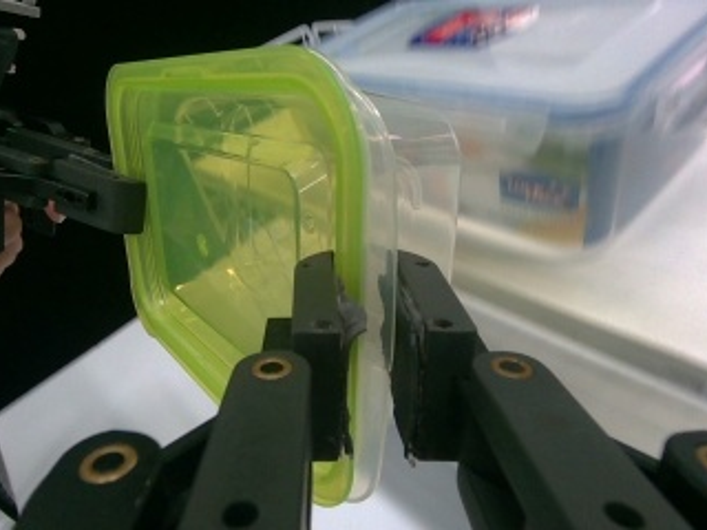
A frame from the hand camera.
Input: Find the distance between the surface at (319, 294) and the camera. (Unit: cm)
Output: 9 centimeters.
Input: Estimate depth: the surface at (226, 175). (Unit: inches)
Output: 7 inches.
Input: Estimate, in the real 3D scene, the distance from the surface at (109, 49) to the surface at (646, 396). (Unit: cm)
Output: 107 centimeters.
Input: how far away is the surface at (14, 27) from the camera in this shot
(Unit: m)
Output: 0.23 meters.
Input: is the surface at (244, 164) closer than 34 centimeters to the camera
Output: Yes.
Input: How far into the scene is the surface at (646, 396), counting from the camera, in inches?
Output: 14 inches.
